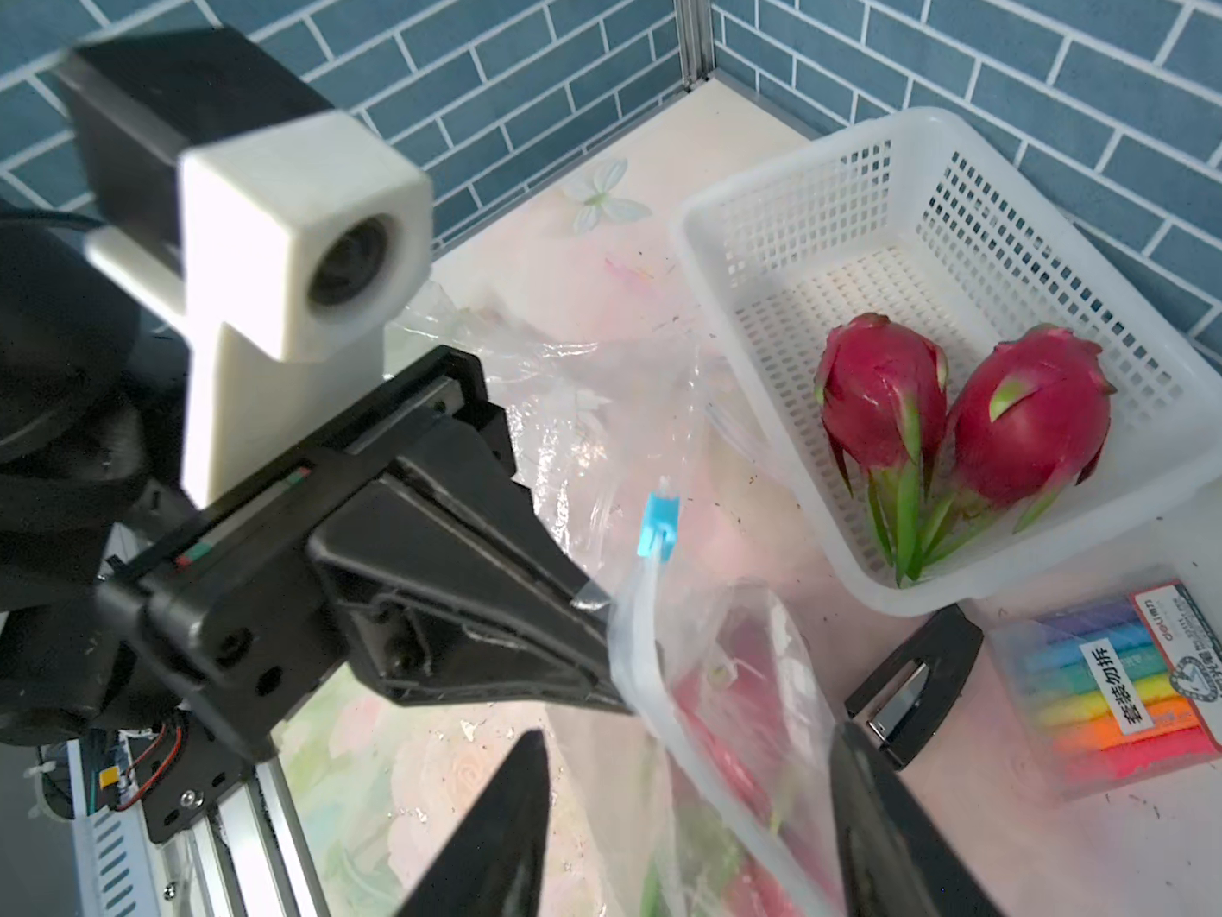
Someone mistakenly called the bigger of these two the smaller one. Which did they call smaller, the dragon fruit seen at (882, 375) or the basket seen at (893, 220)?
the basket
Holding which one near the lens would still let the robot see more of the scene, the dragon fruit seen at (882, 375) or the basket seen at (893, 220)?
the dragon fruit
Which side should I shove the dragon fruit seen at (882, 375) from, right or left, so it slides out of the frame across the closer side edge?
left
